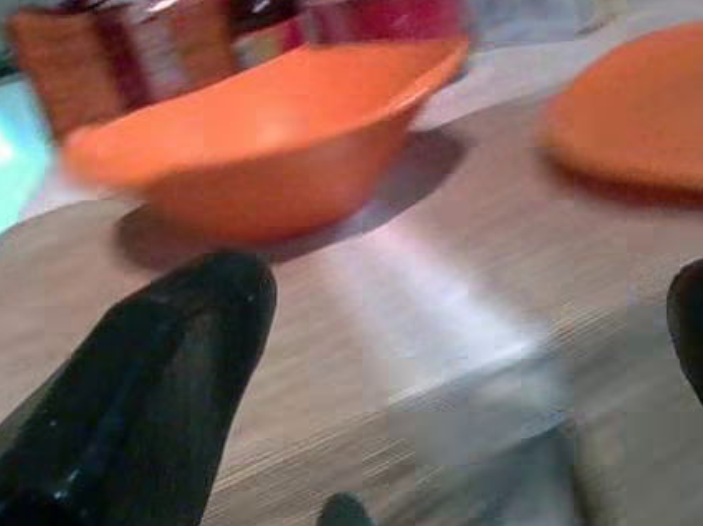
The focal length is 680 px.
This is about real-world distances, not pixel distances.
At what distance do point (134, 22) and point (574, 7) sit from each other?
1.149 ft

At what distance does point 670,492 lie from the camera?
0.777ft

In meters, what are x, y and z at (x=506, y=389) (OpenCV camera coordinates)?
(0.047, 0.038, 0.201)

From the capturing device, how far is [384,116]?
0.264 metres

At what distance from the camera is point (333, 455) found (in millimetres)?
192

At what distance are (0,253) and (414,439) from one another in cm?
30.0

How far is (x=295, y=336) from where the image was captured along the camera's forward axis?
236mm

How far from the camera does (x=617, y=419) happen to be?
21.5cm

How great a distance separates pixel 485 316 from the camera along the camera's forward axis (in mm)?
216

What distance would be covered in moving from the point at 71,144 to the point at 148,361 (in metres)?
0.304

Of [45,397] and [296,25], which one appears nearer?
[45,397]

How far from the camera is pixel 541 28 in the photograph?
543 mm

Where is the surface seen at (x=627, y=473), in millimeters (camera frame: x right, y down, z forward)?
(95, 73, 226)

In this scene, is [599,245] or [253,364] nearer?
[253,364]

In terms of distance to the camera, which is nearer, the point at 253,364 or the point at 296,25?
the point at 253,364

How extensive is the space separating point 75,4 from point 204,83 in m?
0.112

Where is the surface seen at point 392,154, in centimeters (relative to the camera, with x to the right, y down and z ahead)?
(1.9, -5.0, 30.9)

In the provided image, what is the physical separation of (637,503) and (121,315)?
0.217 meters

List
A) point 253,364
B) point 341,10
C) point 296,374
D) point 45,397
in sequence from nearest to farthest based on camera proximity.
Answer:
point 45,397 → point 253,364 → point 296,374 → point 341,10

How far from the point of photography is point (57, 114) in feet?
1.827

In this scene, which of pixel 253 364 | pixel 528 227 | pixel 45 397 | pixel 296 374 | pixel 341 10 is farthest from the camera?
pixel 341 10

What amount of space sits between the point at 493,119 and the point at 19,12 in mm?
386

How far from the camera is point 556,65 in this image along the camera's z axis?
0.470 metres
